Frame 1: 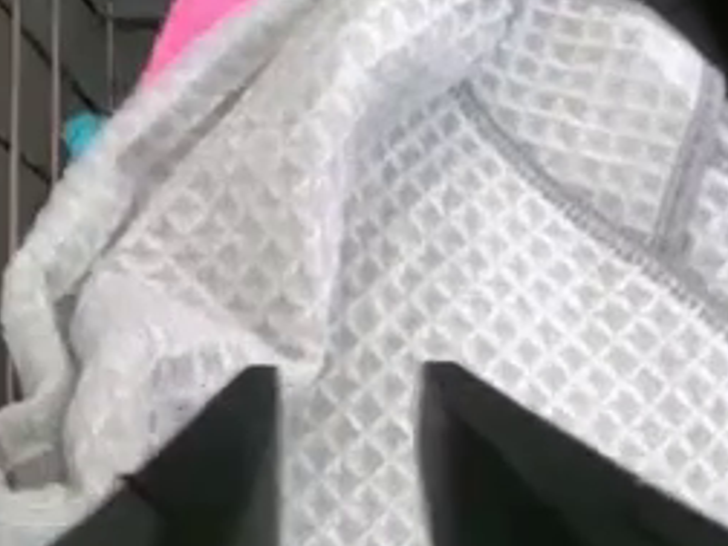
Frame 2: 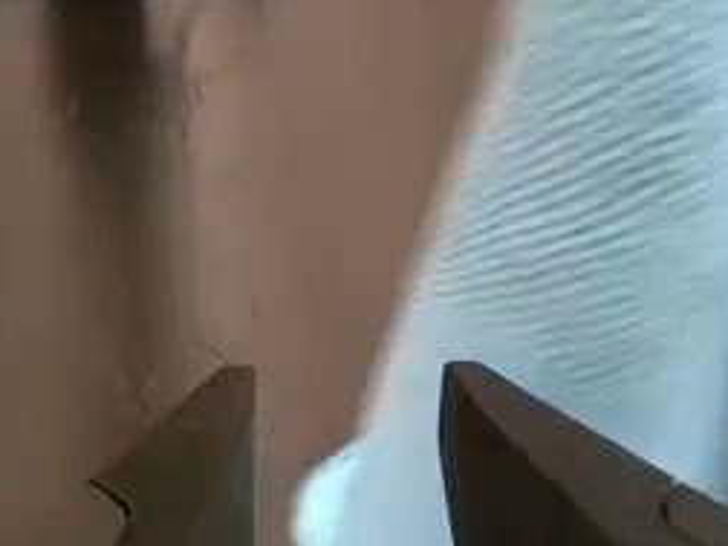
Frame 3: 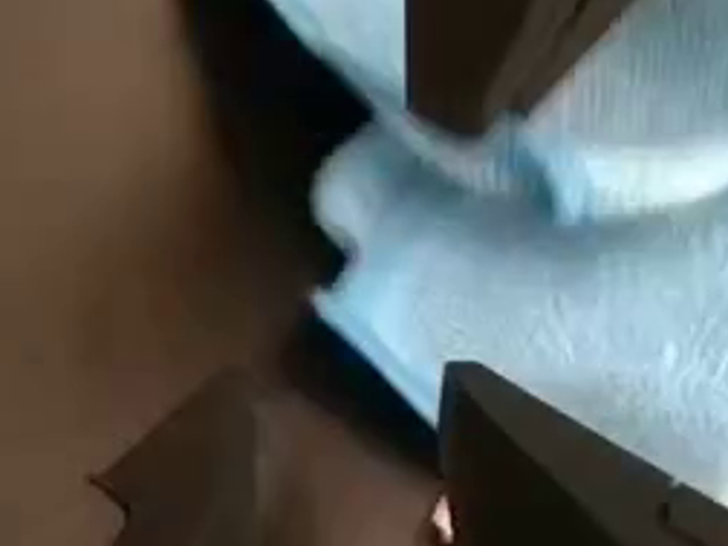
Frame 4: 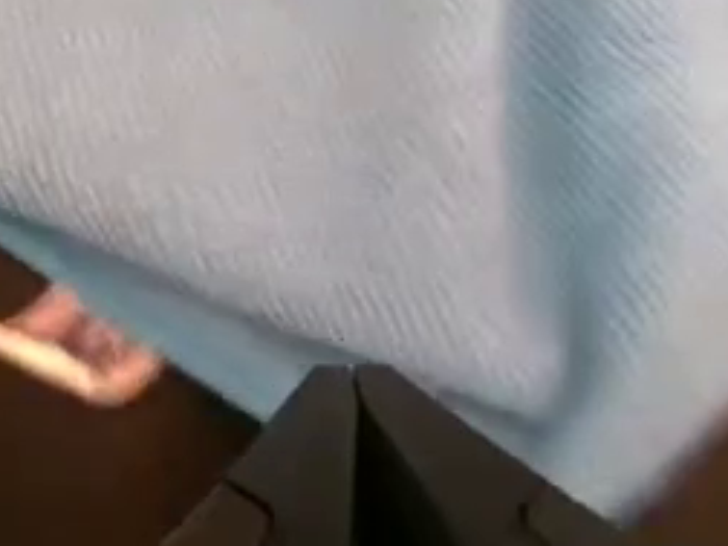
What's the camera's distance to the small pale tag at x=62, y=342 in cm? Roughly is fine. 15 cm
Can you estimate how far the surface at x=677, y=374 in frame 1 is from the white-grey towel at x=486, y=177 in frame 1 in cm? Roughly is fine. 6 cm
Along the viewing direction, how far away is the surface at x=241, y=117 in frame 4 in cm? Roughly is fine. 14 cm
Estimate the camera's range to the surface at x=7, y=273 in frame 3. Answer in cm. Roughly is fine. 14 cm
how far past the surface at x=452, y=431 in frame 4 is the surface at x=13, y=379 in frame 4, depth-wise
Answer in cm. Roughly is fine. 6 cm
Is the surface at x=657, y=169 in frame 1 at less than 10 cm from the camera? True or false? false
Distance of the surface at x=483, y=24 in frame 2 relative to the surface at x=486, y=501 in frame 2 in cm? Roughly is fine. 42 cm
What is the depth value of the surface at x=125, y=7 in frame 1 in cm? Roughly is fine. 25 cm
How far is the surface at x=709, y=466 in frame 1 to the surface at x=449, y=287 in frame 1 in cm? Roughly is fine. 7 cm
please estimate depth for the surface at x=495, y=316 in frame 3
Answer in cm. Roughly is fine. 15 cm
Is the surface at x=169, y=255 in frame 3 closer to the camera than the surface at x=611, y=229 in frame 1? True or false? true
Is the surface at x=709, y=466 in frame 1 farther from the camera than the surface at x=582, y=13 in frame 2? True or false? true
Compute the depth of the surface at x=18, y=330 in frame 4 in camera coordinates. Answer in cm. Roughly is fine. 15 cm
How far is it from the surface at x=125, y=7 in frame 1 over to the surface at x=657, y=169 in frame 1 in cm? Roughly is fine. 15 cm
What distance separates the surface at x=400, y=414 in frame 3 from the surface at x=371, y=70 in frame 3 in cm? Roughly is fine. 6 cm
